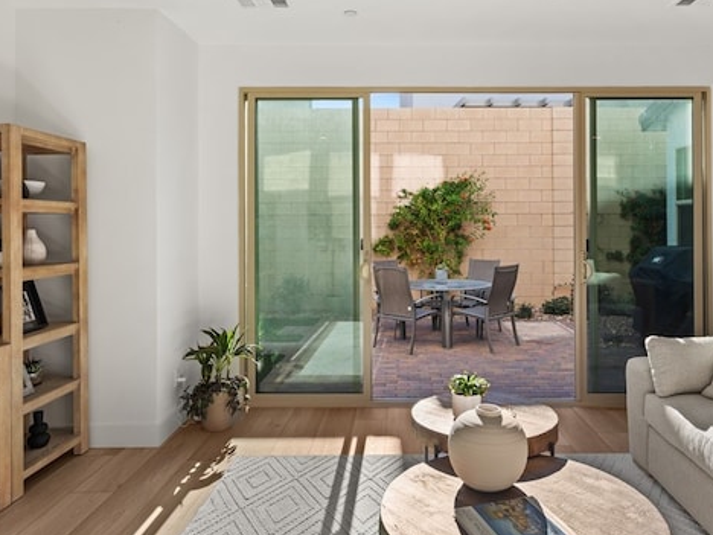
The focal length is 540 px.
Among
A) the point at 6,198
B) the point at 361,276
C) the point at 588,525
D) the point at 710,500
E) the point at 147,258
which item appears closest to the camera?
the point at 588,525

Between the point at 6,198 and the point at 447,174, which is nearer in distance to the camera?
the point at 6,198

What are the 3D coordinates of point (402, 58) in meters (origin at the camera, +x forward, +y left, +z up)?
(3.83, -0.34, 1.51)

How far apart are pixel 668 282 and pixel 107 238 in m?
3.81

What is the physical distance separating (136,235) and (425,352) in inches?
132

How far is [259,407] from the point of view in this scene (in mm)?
4051

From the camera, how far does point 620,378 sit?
3.84 meters

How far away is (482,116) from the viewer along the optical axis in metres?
7.33

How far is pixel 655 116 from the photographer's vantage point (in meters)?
3.71

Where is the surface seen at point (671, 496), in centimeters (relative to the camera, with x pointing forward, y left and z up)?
(248, -150, -109)

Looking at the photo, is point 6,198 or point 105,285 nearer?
point 6,198

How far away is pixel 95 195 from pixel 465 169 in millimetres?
5184

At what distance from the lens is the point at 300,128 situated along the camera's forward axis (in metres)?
3.99

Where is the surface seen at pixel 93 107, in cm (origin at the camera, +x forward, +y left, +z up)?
(335, 156, 96)

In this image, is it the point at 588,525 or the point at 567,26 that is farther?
the point at 567,26

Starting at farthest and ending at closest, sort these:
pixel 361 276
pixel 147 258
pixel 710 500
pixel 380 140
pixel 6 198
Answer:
pixel 380 140 > pixel 361 276 > pixel 147 258 > pixel 6 198 > pixel 710 500

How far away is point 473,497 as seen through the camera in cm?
176

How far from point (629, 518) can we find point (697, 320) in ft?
9.06

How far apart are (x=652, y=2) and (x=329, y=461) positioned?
128 inches

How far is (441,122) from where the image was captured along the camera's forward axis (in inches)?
290

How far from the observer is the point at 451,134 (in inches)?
291

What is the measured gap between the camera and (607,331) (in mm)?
3845

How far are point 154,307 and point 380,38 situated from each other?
2333mm
